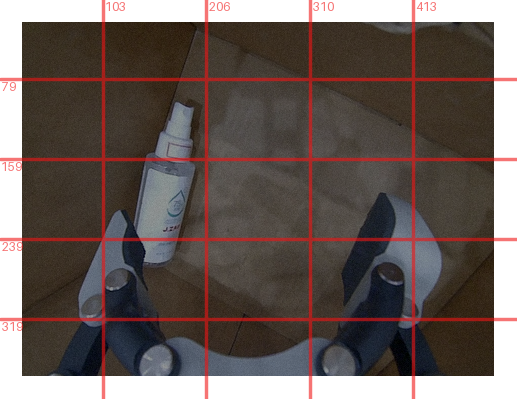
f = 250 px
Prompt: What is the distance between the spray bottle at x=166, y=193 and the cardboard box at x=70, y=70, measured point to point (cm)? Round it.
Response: Around 10 centimetres.

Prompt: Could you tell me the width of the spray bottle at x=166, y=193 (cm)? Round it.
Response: Around 4 centimetres.

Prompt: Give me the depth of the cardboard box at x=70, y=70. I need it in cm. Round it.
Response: Around 11 centimetres.

